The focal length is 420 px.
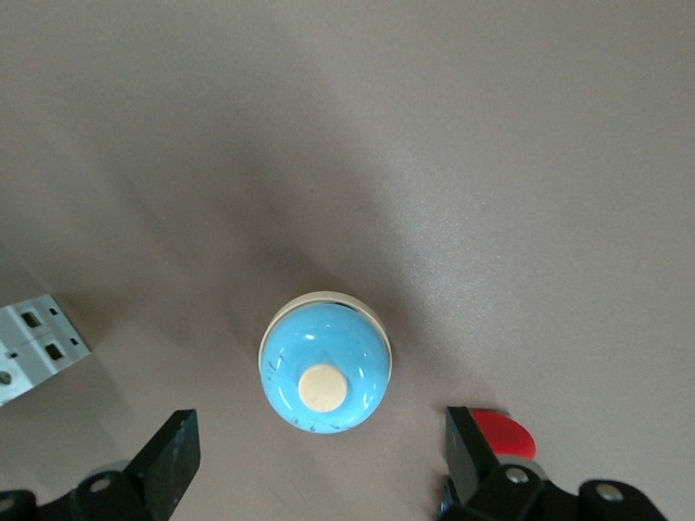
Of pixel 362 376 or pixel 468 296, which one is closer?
pixel 362 376

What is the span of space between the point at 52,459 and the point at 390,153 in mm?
231

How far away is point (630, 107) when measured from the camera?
0.193 meters

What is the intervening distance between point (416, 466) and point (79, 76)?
0.813 feet

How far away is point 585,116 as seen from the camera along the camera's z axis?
7.61 inches

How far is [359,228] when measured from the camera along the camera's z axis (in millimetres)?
200

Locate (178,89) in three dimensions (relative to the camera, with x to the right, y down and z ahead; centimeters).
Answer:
(-7.8, -7.9, 19.0)

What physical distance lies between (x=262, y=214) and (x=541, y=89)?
5.57 inches

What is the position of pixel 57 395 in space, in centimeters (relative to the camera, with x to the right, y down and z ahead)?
(-14.8, 6.7, 21.0)

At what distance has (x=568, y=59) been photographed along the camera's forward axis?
0.190 meters

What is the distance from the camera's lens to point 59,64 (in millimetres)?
187

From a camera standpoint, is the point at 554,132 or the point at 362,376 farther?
the point at 554,132

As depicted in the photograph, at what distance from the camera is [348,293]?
205 millimetres

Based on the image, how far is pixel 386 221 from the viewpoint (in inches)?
7.86

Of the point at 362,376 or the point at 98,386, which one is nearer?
the point at 362,376

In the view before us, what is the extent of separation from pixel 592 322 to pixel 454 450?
0.382 ft

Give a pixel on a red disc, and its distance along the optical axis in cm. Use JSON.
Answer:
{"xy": [502, 434], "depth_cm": 19.5}

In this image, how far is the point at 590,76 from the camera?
191 millimetres
